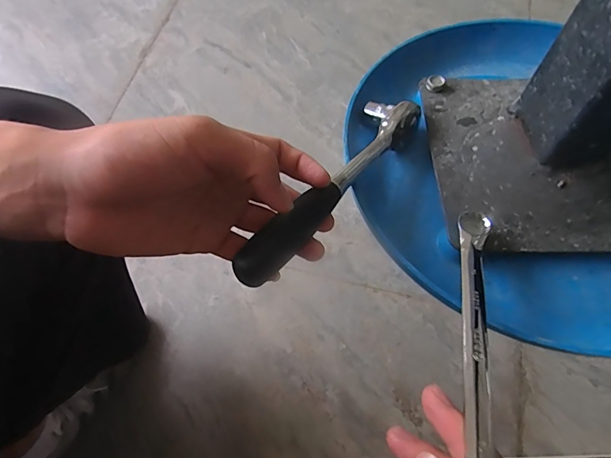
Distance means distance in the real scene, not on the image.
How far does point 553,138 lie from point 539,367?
0.457 metres

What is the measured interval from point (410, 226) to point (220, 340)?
41.1 centimetres

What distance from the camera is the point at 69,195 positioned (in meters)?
0.173

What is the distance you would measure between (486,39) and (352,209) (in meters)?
0.355

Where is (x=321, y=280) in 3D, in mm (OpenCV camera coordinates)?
(25, 84, 628)

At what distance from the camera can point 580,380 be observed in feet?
1.842

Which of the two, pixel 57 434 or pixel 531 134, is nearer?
pixel 531 134

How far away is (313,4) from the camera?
899 mm

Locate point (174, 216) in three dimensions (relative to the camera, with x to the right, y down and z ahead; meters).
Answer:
(-0.070, -0.007, 0.205)

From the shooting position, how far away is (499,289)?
0.836 ft

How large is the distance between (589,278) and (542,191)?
6.5 cm

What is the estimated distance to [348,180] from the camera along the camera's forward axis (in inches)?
10.15

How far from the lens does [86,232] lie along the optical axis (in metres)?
0.186

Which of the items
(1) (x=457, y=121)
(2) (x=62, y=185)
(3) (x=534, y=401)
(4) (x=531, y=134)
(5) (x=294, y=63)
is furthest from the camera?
(5) (x=294, y=63)

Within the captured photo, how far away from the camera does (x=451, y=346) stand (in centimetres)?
58.1

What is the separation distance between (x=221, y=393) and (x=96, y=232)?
44.0cm

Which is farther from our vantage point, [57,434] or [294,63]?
[294,63]

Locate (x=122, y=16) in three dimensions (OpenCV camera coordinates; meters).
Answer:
(-0.413, -0.480, 0.874)

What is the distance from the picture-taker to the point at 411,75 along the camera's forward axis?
34.8 cm

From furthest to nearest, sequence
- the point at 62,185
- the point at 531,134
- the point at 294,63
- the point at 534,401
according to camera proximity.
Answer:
the point at 294,63 → the point at 534,401 → the point at 531,134 → the point at 62,185

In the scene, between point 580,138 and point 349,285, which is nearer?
point 580,138

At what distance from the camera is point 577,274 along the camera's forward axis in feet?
0.840

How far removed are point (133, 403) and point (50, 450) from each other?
10.9cm
